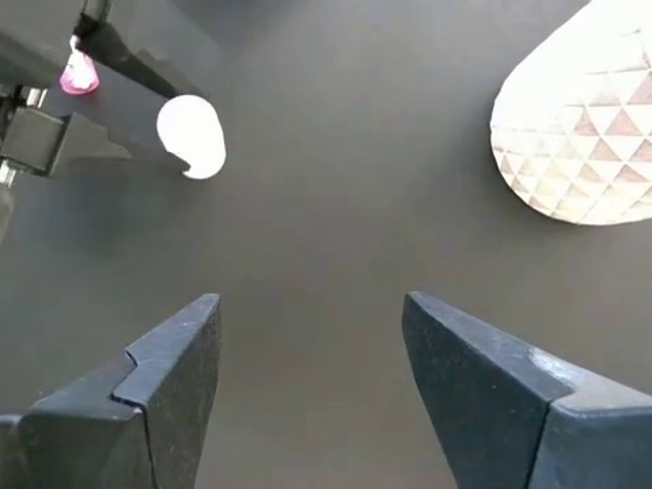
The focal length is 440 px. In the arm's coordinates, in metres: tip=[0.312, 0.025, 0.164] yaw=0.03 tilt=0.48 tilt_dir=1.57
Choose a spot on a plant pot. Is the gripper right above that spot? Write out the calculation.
Plant pot: at (596, 122)
Spot straight below the gripper: (295, 305)
Error right in the picture ≈ 0.146 m
Error up in the picture ≈ 0.092 m
Picture right, in the arm's axes = (cos(yaw), sin(yaw)) = (cos(0.03), sin(0.03)) = (1.000, 0.030)
Picture up, in the arm's axes = (-sin(yaw), cos(yaw)) = (-0.030, 1.000)
Move = error right × picture right + error up × picture up = 0.146 × (1.000, 0.030) + 0.092 × (-0.030, 1.000) = (0.143, 0.096) m
Target = tip + move = (0.312, 0.025) + (0.143, 0.096) = (0.455, 0.121) m
Length of the move = √(0.143² + 0.096²) = 0.172 m
Lined up (within 0.02 m)? 0.172 ≥ 0.02, so no
